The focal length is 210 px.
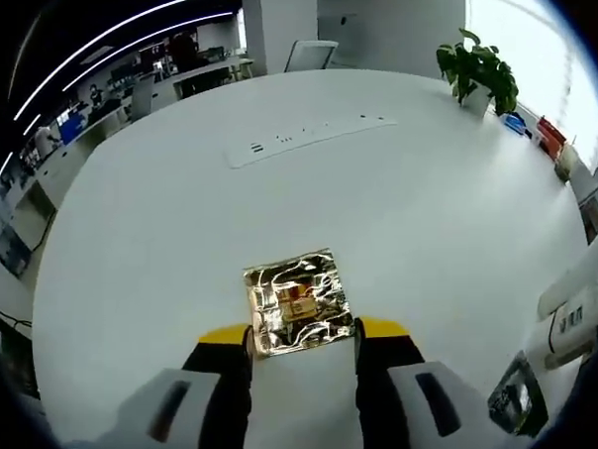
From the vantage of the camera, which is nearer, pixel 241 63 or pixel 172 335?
pixel 172 335

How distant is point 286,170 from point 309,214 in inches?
2.73

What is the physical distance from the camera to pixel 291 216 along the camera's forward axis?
0.597 feet

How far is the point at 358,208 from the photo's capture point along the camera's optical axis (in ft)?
0.606

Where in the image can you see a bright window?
(532,48)

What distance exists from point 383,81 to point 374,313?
2.635 feet

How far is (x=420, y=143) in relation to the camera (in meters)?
0.271

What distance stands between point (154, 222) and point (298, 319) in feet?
0.584

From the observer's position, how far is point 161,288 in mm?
139

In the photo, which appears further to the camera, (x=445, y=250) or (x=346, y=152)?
(x=346, y=152)

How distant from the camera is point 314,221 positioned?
17.7 cm

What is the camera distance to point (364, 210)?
183 mm

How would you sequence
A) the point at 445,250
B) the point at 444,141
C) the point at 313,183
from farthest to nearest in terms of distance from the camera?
the point at 444,141, the point at 313,183, the point at 445,250

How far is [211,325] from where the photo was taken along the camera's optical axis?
0.122m

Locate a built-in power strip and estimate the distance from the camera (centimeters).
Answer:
(309, 137), 27.5 centimeters

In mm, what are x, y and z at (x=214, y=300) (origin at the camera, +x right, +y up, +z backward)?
(-61, -55, -134)

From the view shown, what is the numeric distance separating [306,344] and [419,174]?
0.722 ft

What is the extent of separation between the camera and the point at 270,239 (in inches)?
6.58

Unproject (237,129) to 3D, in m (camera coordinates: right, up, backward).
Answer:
(-0.103, 0.158, -0.311)
